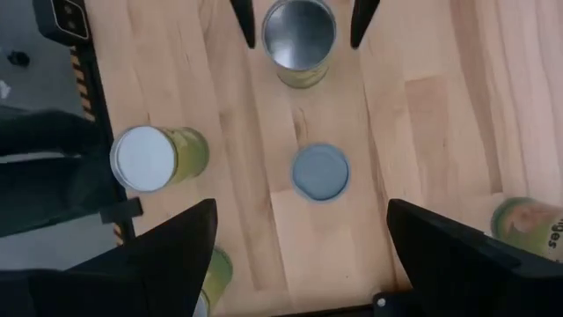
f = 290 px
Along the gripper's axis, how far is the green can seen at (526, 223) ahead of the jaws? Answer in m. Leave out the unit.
0.16
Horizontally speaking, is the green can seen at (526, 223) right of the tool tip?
Yes.
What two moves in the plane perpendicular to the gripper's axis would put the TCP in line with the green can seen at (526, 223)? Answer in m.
right: 0.25; down: 0.11
